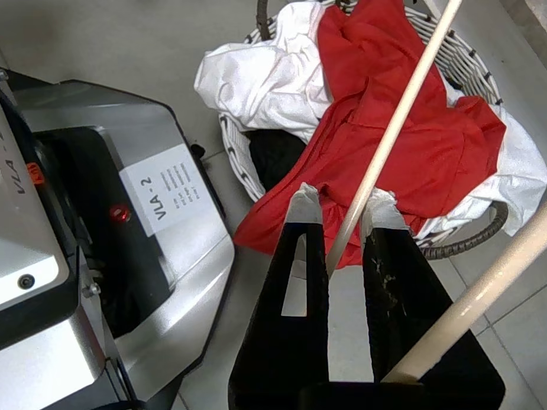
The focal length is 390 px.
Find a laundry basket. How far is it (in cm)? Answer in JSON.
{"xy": [460, 65], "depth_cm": 53.8}
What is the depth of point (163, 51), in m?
0.82
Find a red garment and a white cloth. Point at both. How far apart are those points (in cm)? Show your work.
Red garment: pixel (444, 152), depth ≈ 40.5 cm
White cloth: pixel (258, 81), depth ≈ 46.6 cm
Difference in the image plane ≈ 22.6 cm
Depth difference = 46.6 − 40.5 = 6.1 cm
Total distance = √(difference in the image plane² + depth difference²) = √(22.6² + 6.1²) = 23.4 cm
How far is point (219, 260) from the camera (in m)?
0.52
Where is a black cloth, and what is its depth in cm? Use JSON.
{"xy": [276, 146], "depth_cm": 51.9}
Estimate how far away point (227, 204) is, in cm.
77.2
